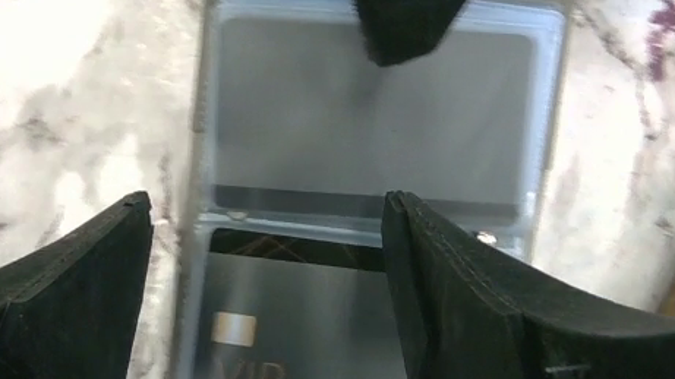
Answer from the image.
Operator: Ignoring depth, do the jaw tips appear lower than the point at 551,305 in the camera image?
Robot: no
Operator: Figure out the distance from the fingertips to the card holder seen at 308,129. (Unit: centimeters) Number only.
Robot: 3
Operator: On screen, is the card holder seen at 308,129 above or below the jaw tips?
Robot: above
